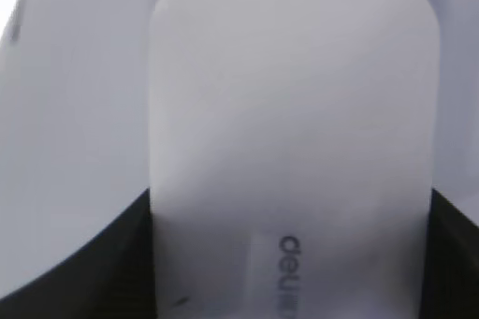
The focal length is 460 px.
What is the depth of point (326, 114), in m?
0.102
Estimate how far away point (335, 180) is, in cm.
10.4
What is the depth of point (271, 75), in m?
0.101
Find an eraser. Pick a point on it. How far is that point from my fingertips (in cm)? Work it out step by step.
Where the fingertips would meet: at (287, 210), depth: about 12.1 cm
Eraser: at (291, 93), depth: about 10.2 cm
Forward = object depth - fingertip depth = 10.2 - 12.1 = -1.9 cm
Right of the fingertips: about 0.1 cm
Down from the fingertips: about -3.0 cm
Distance = sqrt(forward^2 + right^2 + down^2) = sqrt((-1.9)^2 + 0.1^2 + (-3.0)^2) = 3.6 cm
